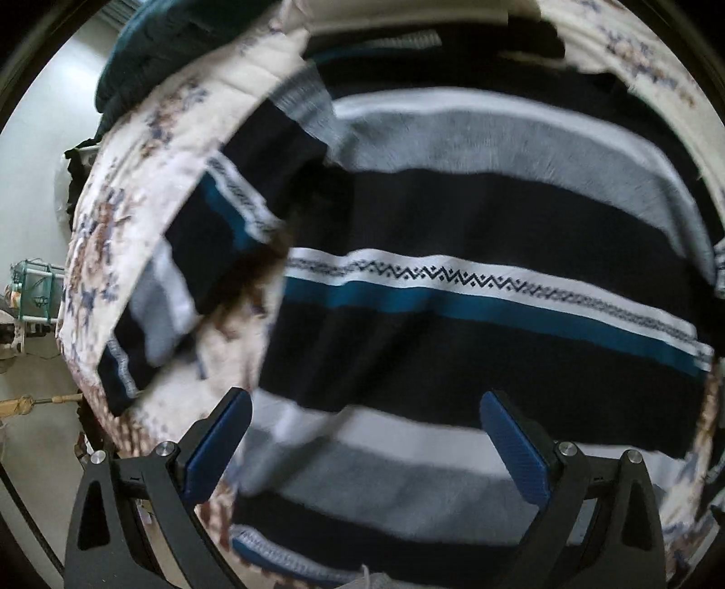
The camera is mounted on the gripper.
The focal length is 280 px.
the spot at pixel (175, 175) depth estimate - 30.8 cm.
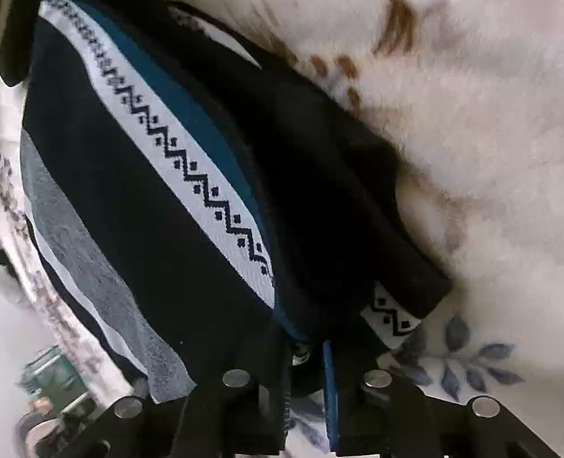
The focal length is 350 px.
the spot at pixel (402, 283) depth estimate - 10.5 cm.
